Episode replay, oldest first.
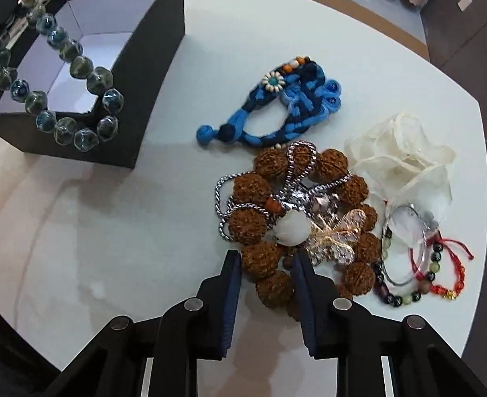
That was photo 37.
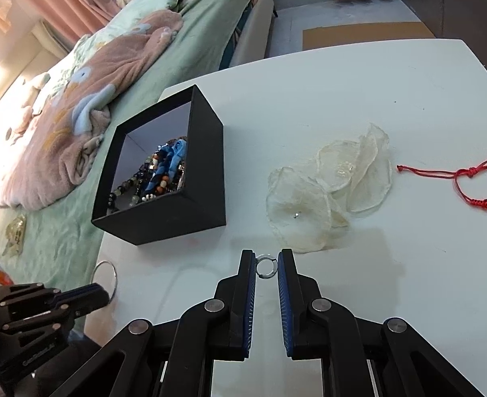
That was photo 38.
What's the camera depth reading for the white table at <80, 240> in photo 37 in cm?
12.4 centimeters.

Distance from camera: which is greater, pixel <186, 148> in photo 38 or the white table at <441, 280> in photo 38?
Pixel <186, 148> in photo 38.

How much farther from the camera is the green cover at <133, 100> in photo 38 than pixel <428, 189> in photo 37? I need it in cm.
27.7 centimeters.

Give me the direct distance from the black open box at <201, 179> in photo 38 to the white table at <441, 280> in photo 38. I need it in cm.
17.7 centimeters.

